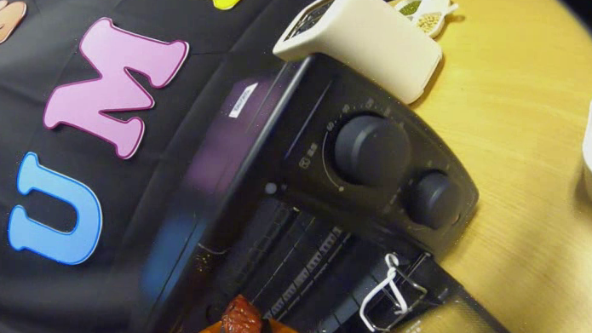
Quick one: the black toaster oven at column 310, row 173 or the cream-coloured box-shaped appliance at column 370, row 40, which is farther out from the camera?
cream-coloured box-shaped appliance
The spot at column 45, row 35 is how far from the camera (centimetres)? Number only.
46.4
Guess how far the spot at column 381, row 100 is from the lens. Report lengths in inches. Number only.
5.1
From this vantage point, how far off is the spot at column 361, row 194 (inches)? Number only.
5.3
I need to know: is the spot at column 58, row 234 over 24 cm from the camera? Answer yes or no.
yes
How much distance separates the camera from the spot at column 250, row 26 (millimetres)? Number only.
667
